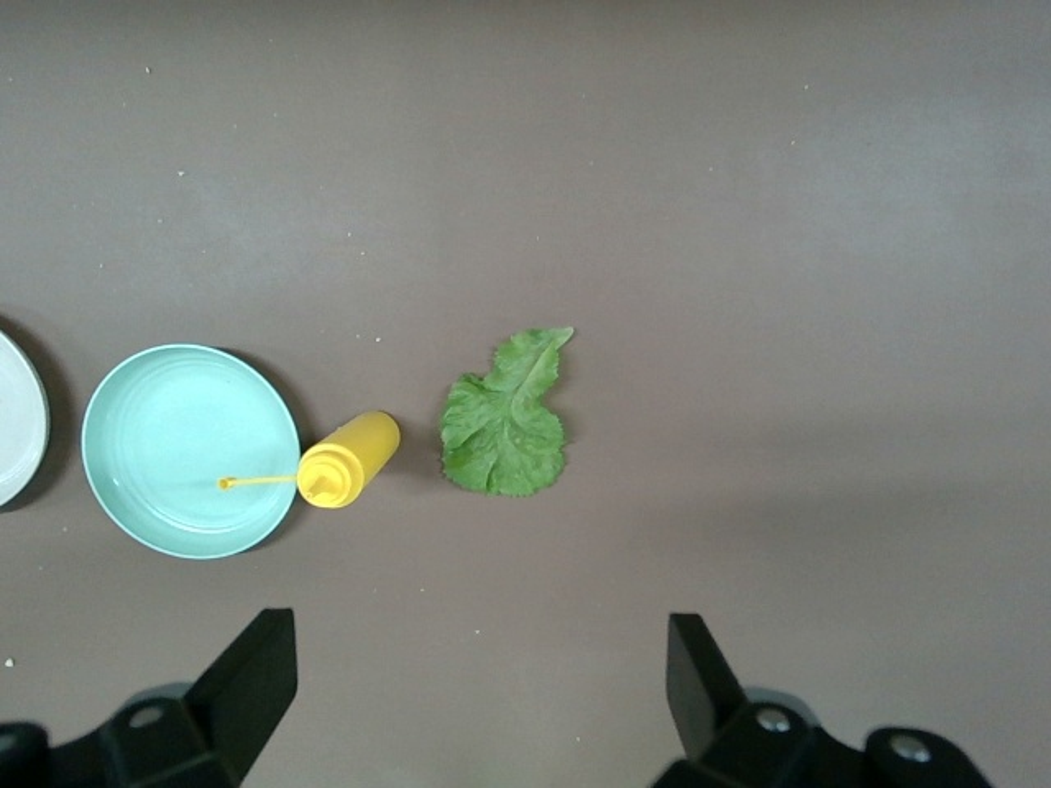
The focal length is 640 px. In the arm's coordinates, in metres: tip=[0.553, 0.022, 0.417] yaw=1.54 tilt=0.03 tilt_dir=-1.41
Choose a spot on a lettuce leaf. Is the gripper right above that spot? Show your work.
Lettuce leaf: pixel (511, 419)
Spot straight below the gripper: (526, 409)
Offset right in the image ≈ -0.014 m
Offset up in the image ≈ -0.010 m
Image right, in the arm's axes = (cos(yaw), sin(yaw)) = (cos(1.54), sin(1.54)) = (0.031, 1.000)
Image up, in the arm's axes = (-sin(yaw), cos(yaw)) = (-1.000, 0.031)
Move = offset right × image right + offset up × image up = -0.014 × (0.031, 1.000) + (-0.010) × (-1.000, 0.031) = (0.010, -0.014) m
Goal = tip + move = (0.553, 0.022) + (0.010, -0.014) = (0.563, 0.008) m
Distance to move = √(0.010² + (-0.014)²) = 0.017 m
Lined up (within 0.02 m)? 0.017 < 0.02, so yes
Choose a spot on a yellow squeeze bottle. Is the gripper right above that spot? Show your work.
Yellow squeeze bottle: pixel (347, 462)
Spot straight below the gripper: (526, 409)
Offset right in the image ≈ -0.122 m
Offset up in the image ≈ -0.019 m
Image right, in the arm's axes = (cos(yaw), sin(yaw)) = (cos(1.54), sin(1.54)) = (0.031, 1.000)
Image up, in the arm's axes = (-sin(yaw), cos(yaw)) = (-1.000, 0.031)
Move = offset right × image right + offset up × image up = -0.122 × (0.031, 1.000) + (-0.019) × (-1.000, 0.031) = (0.015, -0.123) m
Goal = tip + move = (0.553, 0.022) + (0.015, -0.123) = (0.568, -0.101) m
Distance to move = √(0.015² + (-0.123)²) = 0.124 m
Lined up (within 0.02 m)? 0.124 ≥ 0.02, so no
